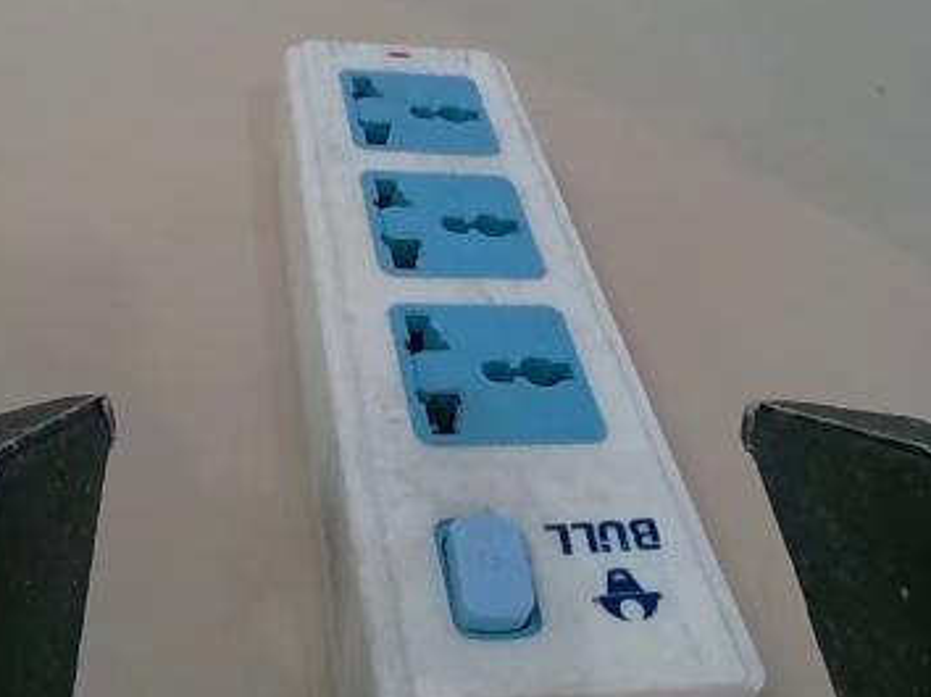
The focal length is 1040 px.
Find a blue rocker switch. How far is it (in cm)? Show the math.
Position in the image: (482, 551)
Edge pixels: (476, 517), (499, 638)
Size in pixels = sqrt((499 - 476)^2 + (638 - 517)^2) = 123 px
Actual size ≈ 1.8 cm
Depth = focal length * actual size / size in pixels = 1040 * 1.8 / 123 = 15.2 cm
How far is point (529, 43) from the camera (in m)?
0.324
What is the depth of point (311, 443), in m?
0.197
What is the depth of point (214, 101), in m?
0.279
